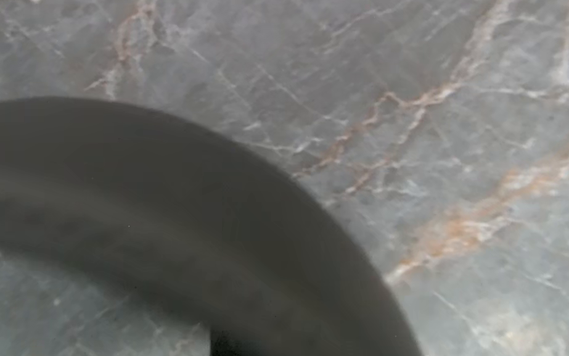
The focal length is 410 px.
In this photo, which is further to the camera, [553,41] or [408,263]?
[408,263]

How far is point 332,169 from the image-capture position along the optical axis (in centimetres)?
9.5

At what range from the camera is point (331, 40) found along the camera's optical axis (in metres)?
0.082

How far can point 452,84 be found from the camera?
0.081 metres

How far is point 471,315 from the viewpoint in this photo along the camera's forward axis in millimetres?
104

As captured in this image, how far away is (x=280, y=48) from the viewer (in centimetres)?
8.5

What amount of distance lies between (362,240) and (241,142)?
36mm

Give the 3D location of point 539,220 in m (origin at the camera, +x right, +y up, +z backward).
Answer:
(0.051, -0.007, -0.089)

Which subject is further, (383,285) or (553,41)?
(383,285)

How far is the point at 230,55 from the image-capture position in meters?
0.088

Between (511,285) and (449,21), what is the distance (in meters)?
0.055

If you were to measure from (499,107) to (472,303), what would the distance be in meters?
0.044

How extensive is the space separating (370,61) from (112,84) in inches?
2.50

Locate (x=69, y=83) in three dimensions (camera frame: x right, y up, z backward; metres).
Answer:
(-0.057, 0.023, -0.103)

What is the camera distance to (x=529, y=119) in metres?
0.082

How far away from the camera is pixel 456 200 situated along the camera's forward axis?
0.300ft

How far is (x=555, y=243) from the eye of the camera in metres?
0.091

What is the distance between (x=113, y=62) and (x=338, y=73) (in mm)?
55

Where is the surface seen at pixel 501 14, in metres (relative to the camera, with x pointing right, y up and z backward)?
(0.040, 0.029, -0.076)

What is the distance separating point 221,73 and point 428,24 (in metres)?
0.044

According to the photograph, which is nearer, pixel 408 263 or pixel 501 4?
pixel 501 4
